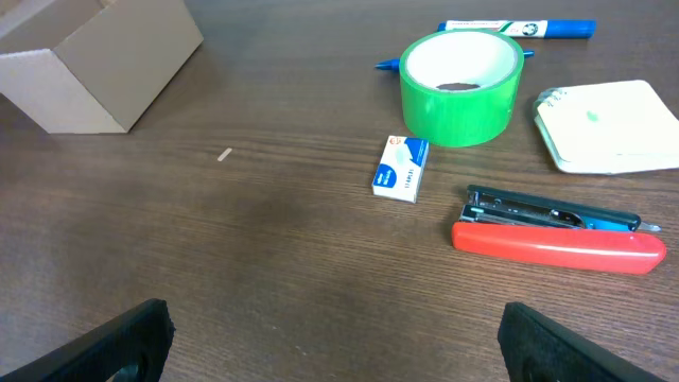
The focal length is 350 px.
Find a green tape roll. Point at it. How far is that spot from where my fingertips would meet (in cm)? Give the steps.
Where the fingertips would meet: at (335, 316), depth ≈ 9.5 cm
Green tape roll: at (458, 118), depth ≈ 25.2 cm
Forward = object depth - fingertip depth = 25.2 - 9.5 = 15.7 cm
Right of the fingertips ≈ 9.0 cm
Down from the fingertips ≈ -8.7 cm
Distance = √(forward² + right² + down²) = √(15.7² + 9.0² + (-8.7)²) = 20.1 cm
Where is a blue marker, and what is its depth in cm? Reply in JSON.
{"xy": [543, 28], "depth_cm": 32.5}
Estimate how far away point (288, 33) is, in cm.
45.6
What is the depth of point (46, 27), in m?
0.421
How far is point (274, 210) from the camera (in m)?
0.275
